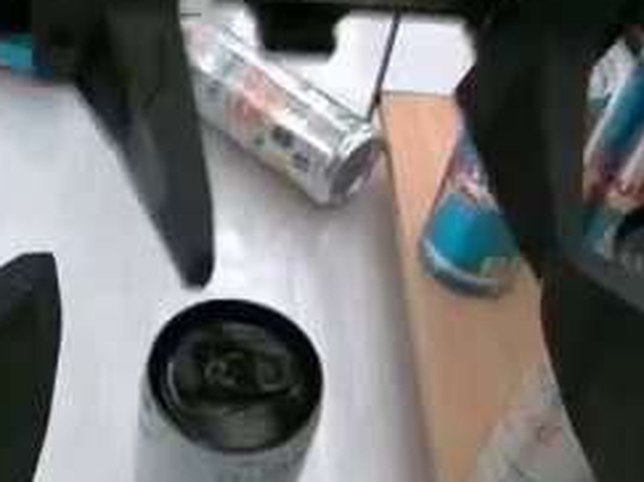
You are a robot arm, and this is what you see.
viewer distance to the upright silver can at x=223, y=427	251 millimetres
viewer distance to pixel x=534, y=223	202 millimetres
viewer distance to pixel x=11, y=321	85 millimetres
viewer distance to pixel x=449, y=11	234 millimetres
